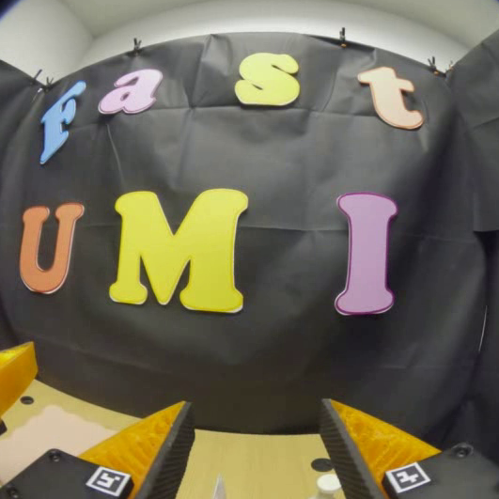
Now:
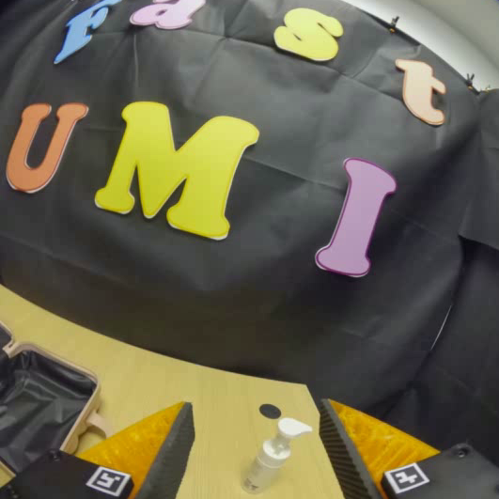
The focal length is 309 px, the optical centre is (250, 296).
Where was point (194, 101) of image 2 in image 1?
[178, 181]
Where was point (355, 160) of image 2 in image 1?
[348, 195]
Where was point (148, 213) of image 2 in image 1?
[163, 300]
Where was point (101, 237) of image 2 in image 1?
[123, 328]
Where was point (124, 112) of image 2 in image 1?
[117, 205]
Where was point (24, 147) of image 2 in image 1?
[33, 250]
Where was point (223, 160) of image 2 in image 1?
[220, 234]
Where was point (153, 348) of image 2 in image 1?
[199, 426]
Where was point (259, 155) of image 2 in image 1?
[254, 219]
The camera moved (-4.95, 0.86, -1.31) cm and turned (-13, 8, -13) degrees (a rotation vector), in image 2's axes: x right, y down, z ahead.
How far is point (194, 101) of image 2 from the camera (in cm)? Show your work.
Match in image 1: (178, 181)
Lens distortion: too large to triangulate
Estimated depth: about 60.5 cm
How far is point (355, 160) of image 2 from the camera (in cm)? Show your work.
Match in image 1: (348, 195)
Lens distortion: too large to triangulate
Estimated depth: about 66.1 cm
